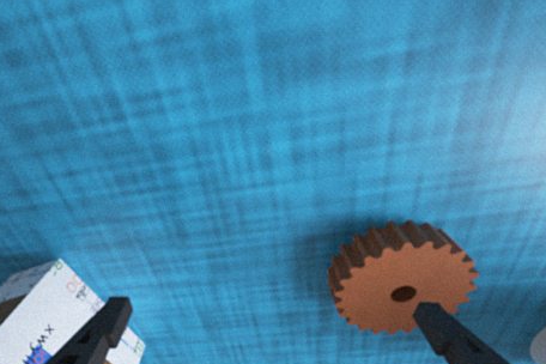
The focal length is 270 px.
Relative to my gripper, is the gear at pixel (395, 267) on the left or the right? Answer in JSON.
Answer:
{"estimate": "right"}
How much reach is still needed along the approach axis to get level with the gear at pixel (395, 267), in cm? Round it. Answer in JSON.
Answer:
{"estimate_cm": 2}
